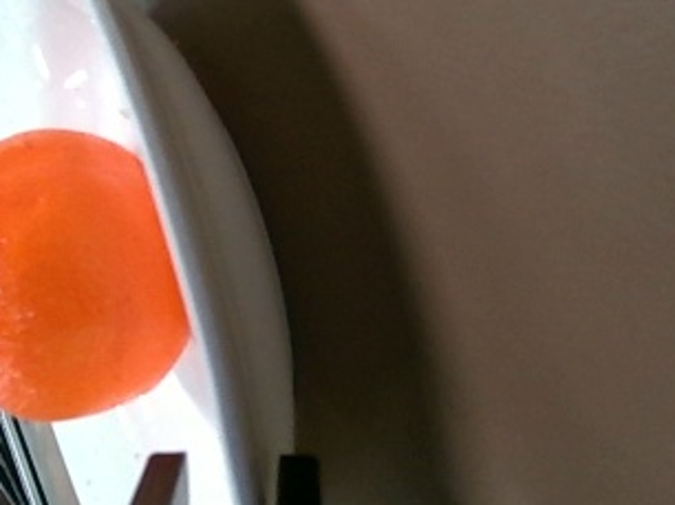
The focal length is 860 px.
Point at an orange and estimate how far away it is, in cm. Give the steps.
Pixel: (51, 259)
Opposite edges: (16, 135), (95, 410)
Apparent size = sqrt((95 - 16)**2 + (410 - 135)**2) = 286 px
True size ~ 6.2 cm
Depth = focal length * true size / apparent size = 860 * 6.2 / 286 = 18.6 cm
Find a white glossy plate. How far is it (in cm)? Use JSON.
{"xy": [56, 60], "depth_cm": 23.5}
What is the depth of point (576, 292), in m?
0.100
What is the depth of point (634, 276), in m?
0.092
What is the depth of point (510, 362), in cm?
11.4
